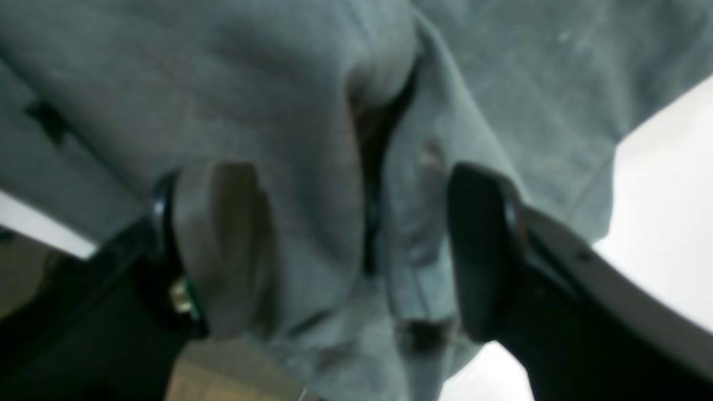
* **depth at pixel x=443, y=75:** 115 mm
* **pixel x=505, y=76 vs pixel x=50, y=32 closest:** pixel x=50, y=32
* **camera-to-pixel x=437, y=100 distance:** 115 mm
* **depth to pixel x=586, y=263:** 73 mm
